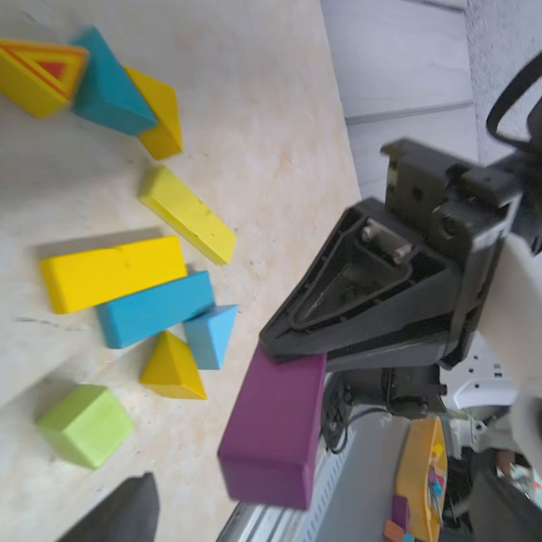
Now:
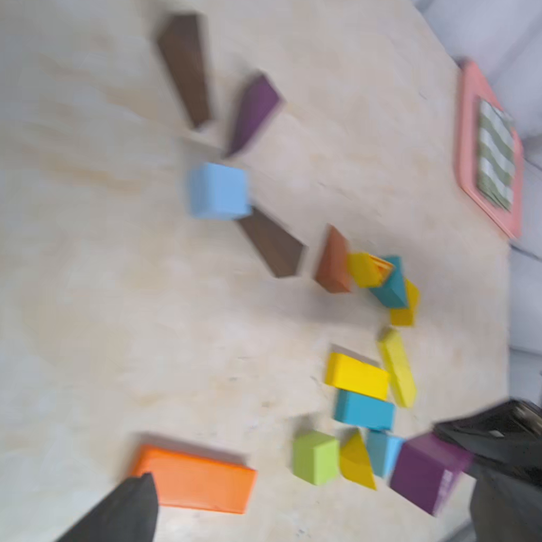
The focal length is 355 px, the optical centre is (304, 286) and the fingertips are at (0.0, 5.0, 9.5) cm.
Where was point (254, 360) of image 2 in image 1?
out of view
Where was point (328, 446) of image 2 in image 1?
[95, 407]
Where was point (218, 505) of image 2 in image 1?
out of view
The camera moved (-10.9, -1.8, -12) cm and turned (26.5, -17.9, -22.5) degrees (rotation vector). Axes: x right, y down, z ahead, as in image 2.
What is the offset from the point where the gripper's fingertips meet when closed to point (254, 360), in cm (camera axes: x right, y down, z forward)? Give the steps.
Match in image 1: out of view, so can't triangulate
Estimated depth ≈ 28.7 cm
Right of the camera ≈ -4.0 cm
Down from the camera ≈ 5.6 cm
Offset = (right, down, depth) − fingertips = (-4.0, 5.6, 28.7) − (0.0, 5.0, 9.5) = (-4.0, 0.6, 19.2) cm
Would the fingertips close on that exact spot? no
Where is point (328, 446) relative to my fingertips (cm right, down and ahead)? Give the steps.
Match in image 1: (95, 407)
Lens distortion: small
Without the rotation = (95, 407) rotated by (-26.5, 17.9, 22.5) degrees = (130, 509)
Disparity in x = 130 − 328 = -198 px
Pixels from centre = 130 − 304 = -174 px
Depth = (focal length × move right − pixels from centre × move ahead) ÷ disparity = (355 × (-10.9) − (-174) × (-12)) ÷ (-198) = (-3869.5 − 2088) ÷ (-198) = -5957.5 ÷ (-198) = 30.1 cm
Right of the camera ≈ 2.0 cm
Down from the camera ≈ 12.6 cm
Offset = (right, down, depth) − fingertips = (2.0, 12.6, 30.1) − (0.0, 5.0, 9.5) = (2.0, 7.6, 20.6) cm
Would the fingertips close on that exact spot? no
